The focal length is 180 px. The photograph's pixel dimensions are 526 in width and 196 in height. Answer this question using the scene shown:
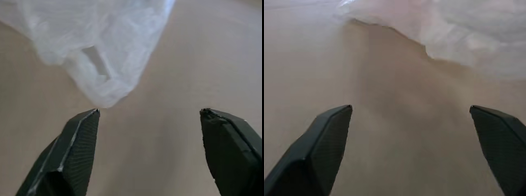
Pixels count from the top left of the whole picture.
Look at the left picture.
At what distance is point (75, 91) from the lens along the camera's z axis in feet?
0.685

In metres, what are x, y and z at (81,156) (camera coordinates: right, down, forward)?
(-0.020, 0.024, 0.070)

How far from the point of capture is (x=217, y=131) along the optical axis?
7.8 centimetres

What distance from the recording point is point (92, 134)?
88mm

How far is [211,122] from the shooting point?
0.085 m

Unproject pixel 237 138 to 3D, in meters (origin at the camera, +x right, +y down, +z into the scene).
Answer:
(0.040, 0.016, 0.065)

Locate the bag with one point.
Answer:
[103,61]

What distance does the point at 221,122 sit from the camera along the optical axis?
0.248 feet

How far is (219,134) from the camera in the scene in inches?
2.96

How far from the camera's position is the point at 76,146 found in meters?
0.067

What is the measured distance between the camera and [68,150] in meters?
0.062
